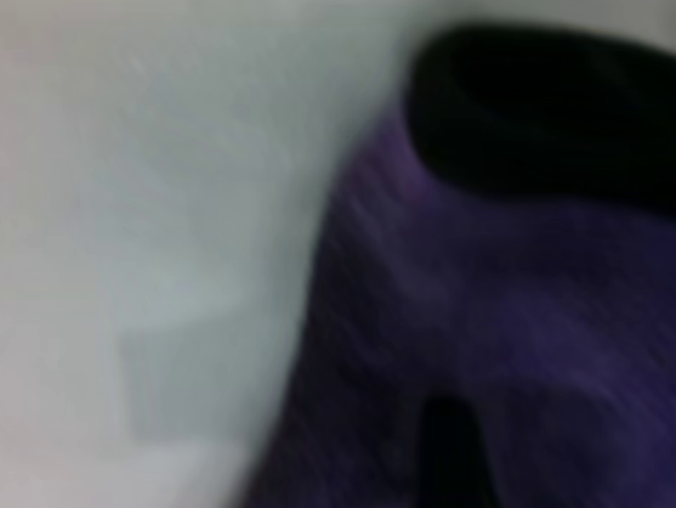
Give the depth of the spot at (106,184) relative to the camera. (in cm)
approximately 10.9 centimetres
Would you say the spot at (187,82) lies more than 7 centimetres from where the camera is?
yes
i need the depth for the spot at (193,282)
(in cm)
approximately 11.6 centimetres
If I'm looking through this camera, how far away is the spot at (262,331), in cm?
approximately 12.4 centimetres
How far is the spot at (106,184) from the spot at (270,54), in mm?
approximately 31 millimetres
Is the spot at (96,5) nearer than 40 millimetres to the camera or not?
no
